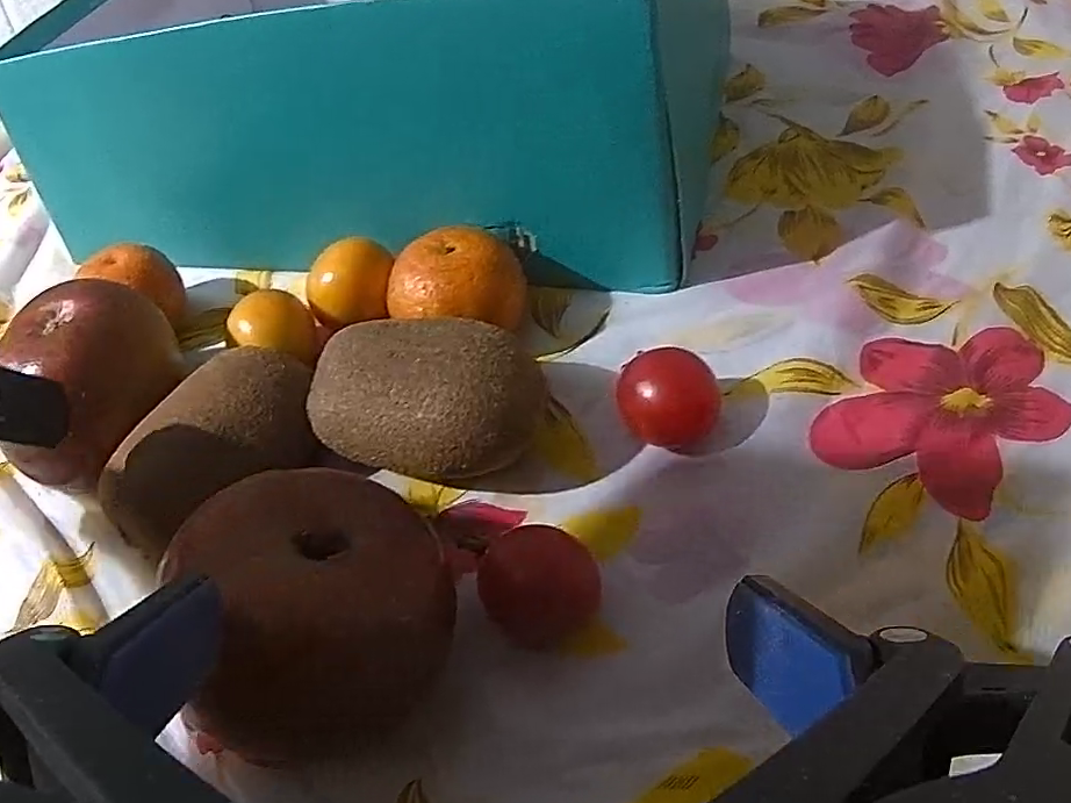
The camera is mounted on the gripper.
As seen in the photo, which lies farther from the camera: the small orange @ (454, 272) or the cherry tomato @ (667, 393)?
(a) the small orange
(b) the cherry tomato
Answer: (a)
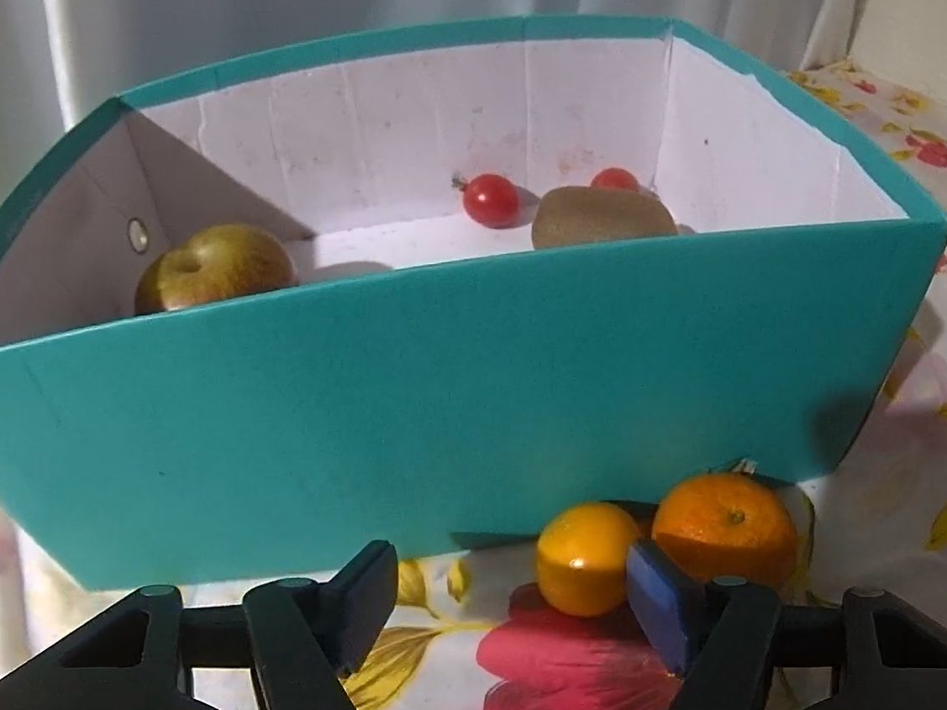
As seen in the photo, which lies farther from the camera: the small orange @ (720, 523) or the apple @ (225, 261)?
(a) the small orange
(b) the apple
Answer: (b)
